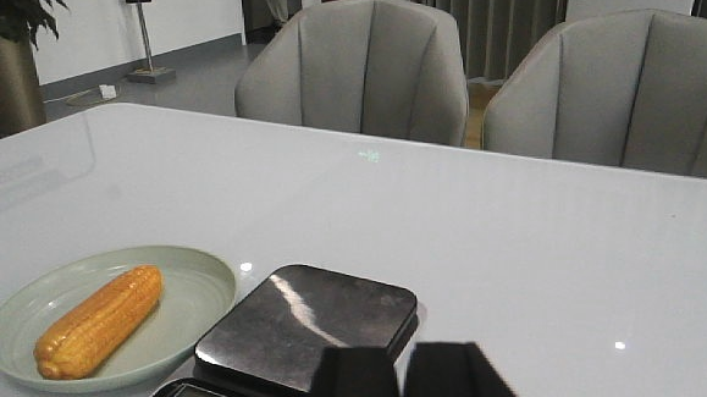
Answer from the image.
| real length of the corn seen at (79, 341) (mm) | 127 |
